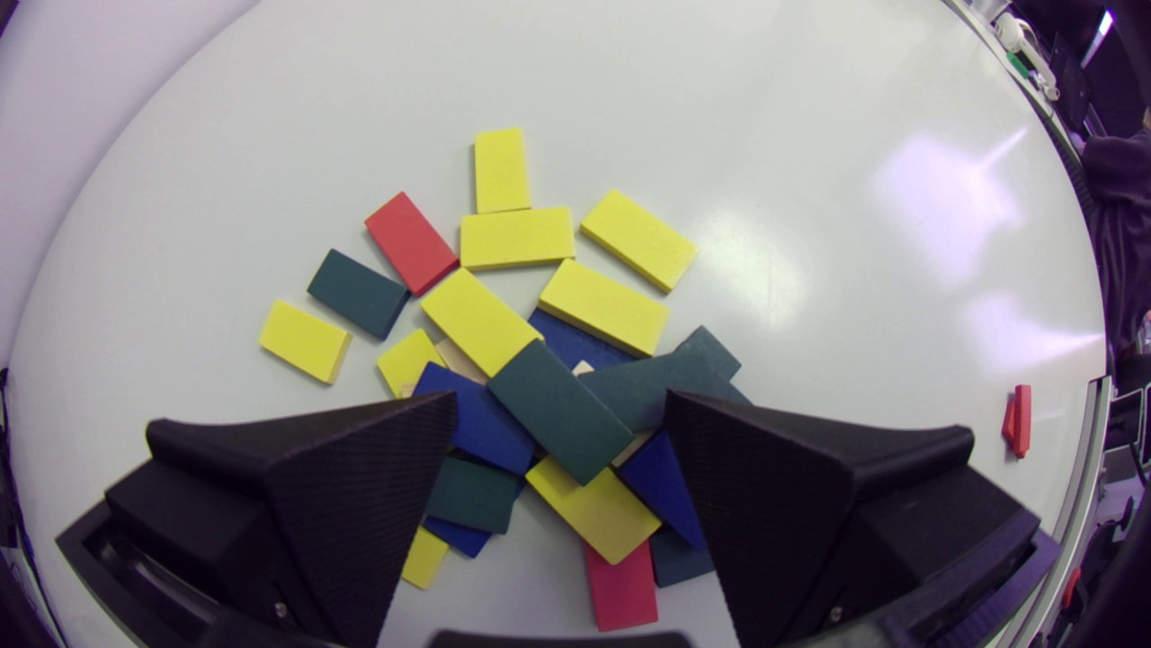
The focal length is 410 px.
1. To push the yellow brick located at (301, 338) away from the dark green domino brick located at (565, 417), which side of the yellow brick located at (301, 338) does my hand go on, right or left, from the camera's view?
right
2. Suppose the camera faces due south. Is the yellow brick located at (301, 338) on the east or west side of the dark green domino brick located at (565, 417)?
east
